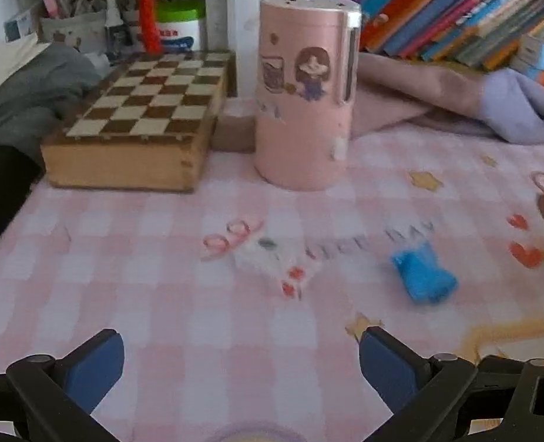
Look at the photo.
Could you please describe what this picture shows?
A robot gripper reaches over a table with a patterned cloth, where small crumpled items lie in front of a checkered wooden box and a cylindrical container.
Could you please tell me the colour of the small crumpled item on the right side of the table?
It is bright blue.
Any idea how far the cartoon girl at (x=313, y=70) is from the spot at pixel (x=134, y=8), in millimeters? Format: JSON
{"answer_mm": 471}
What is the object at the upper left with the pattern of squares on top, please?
A wooden chessboard box
